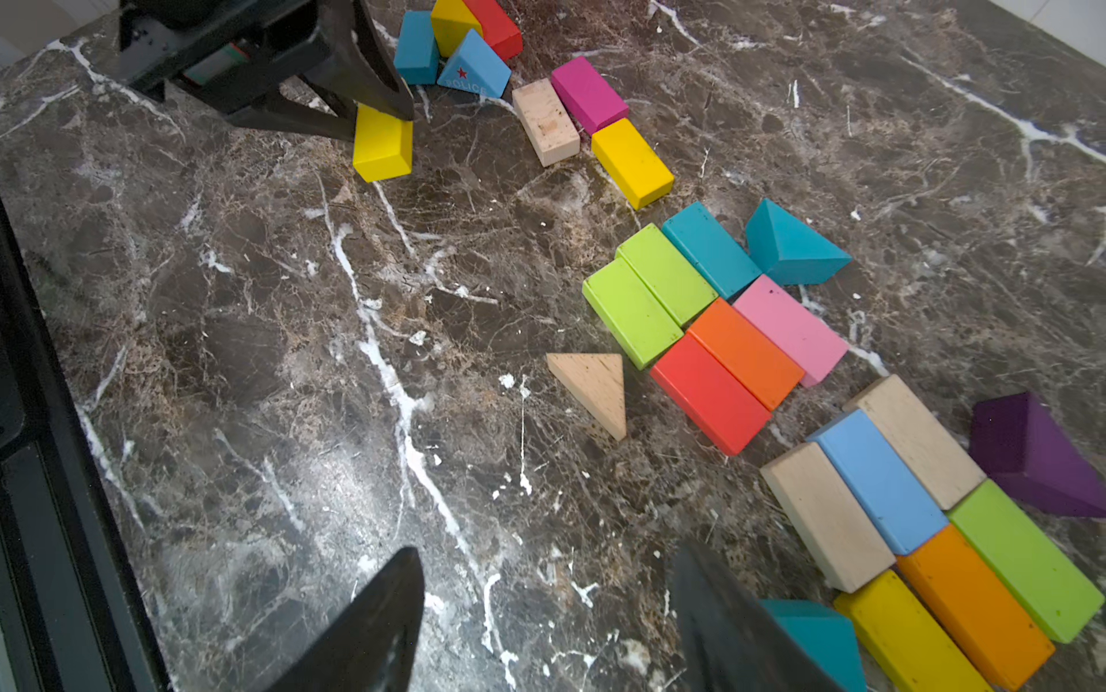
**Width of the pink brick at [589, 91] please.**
It's about 0.033 m across.

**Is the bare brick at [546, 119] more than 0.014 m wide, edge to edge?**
Yep.

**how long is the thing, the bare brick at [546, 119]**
Best guess, 0.064 m.

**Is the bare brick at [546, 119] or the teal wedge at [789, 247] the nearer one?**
Should be the teal wedge.

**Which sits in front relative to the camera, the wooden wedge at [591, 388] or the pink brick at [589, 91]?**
The wooden wedge is nearer the lens.

